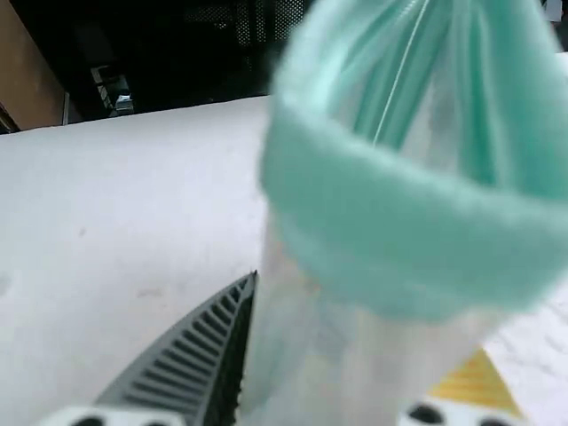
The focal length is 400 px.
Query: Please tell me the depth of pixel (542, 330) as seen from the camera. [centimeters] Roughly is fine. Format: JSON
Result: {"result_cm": 25}
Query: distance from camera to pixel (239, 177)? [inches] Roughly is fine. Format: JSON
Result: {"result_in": 14}
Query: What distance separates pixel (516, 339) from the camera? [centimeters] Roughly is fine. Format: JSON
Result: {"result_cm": 24}
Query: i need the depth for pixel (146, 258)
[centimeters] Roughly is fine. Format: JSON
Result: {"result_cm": 30}
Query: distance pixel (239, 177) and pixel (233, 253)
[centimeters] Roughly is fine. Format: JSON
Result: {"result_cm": 9}
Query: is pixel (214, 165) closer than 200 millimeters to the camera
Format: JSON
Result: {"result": false}
